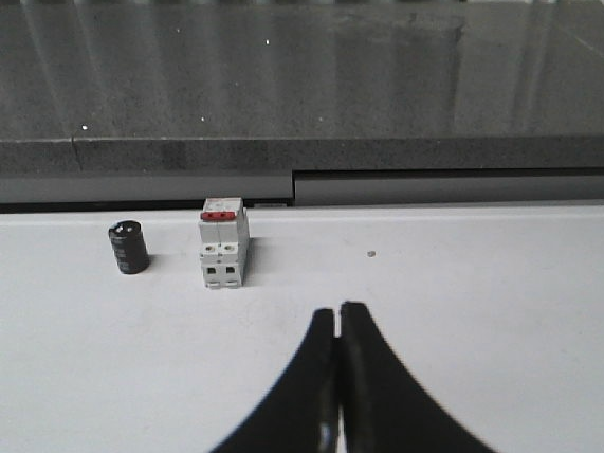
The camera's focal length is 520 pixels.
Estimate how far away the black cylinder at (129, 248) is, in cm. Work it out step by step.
Physical size ~ 5.4 cm
Edge pixels: (122, 221), (136, 273)
Size in the image = sqrt((136 - 122)**2 + (273 - 221)**2) = 54 px
Depth = focal length * physical size / size in the image = 520 * 5.4 / 54 = 52.0 cm
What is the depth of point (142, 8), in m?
1.005
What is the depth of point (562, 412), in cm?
39.4
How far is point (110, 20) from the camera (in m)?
0.944
